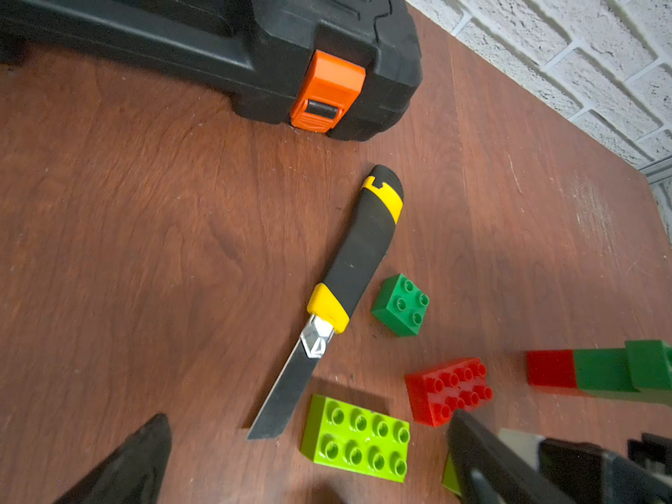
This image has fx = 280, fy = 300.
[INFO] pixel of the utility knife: [355, 258]
